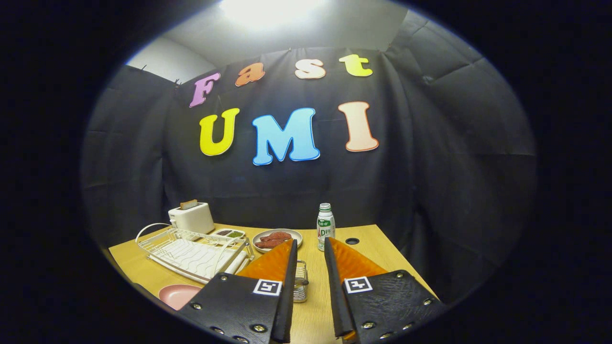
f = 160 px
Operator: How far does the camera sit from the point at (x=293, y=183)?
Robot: ~747 mm
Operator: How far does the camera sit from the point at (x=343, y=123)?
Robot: ~710 mm
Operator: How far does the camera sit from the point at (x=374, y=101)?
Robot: ~687 mm
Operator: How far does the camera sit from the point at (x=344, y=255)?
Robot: ~104 mm
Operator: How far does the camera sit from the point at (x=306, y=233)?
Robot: ~685 mm
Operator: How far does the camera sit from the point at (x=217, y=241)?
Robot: ~500 mm
